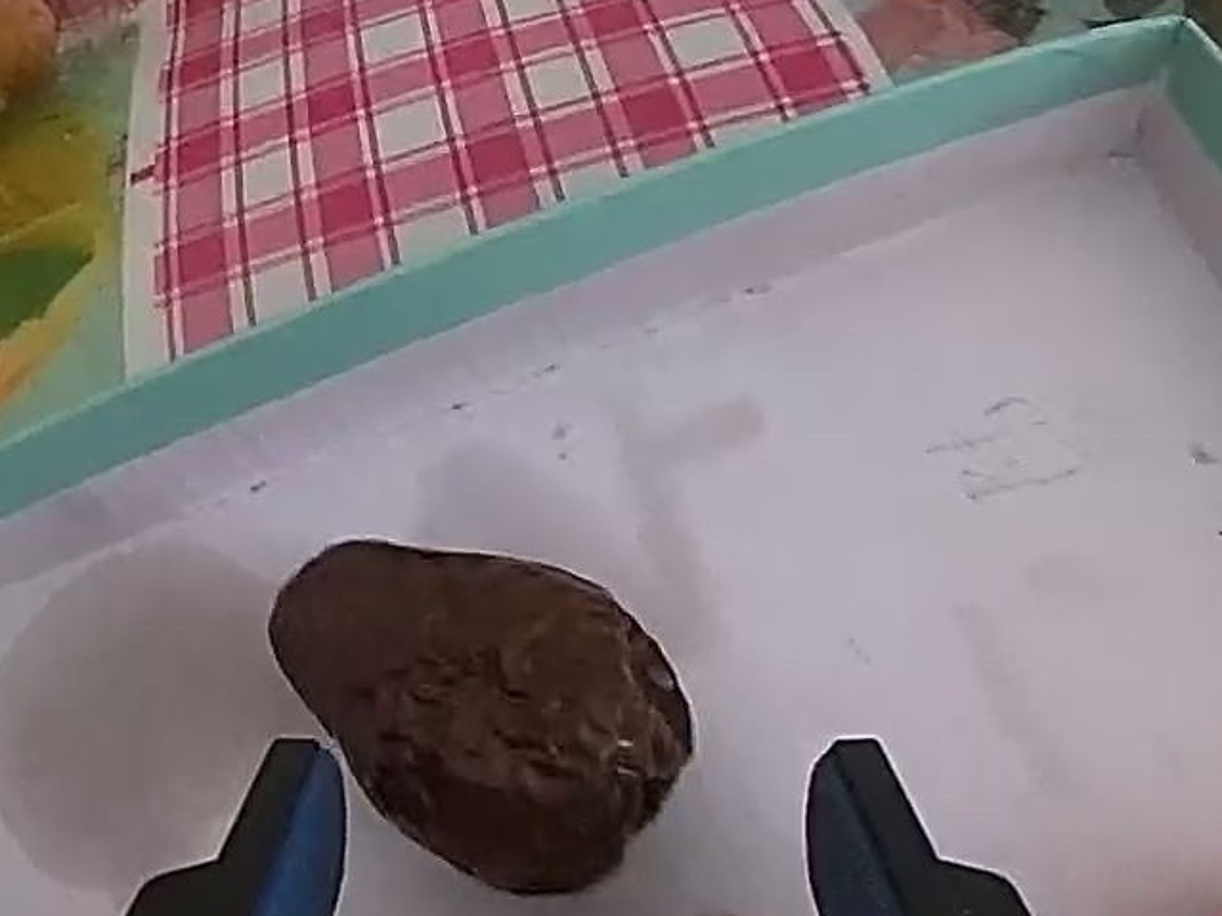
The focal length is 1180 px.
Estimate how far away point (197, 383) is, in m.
0.15
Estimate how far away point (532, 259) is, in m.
0.15
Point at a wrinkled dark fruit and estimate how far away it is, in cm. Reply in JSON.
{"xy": [513, 721], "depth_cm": 12.0}
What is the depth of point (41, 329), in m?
0.19
